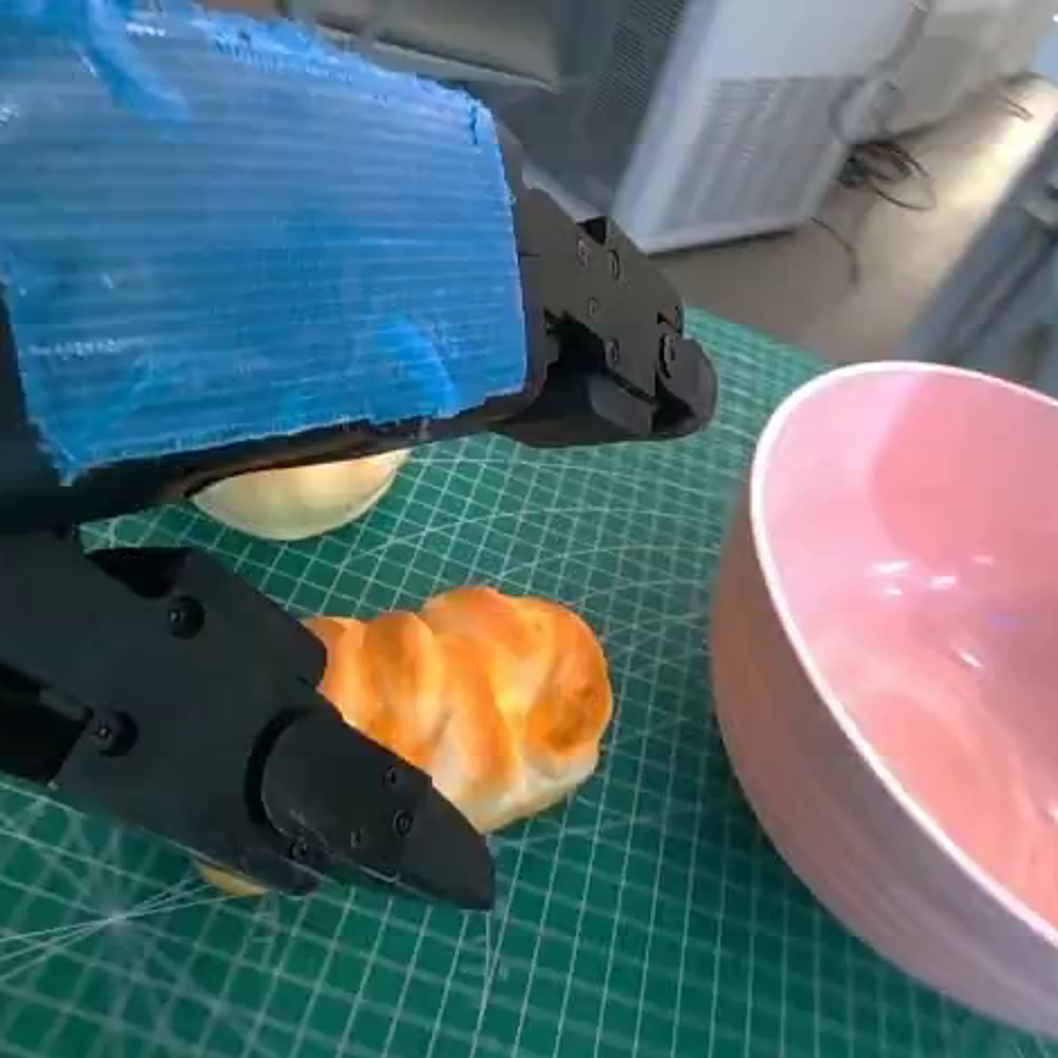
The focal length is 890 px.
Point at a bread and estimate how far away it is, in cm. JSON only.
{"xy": [476, 696], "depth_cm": 21.8}
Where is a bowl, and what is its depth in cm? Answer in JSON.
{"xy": [991, 701], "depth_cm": 29.3}
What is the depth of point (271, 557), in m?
0.272
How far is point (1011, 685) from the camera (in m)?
0.292
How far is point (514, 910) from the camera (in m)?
0.226
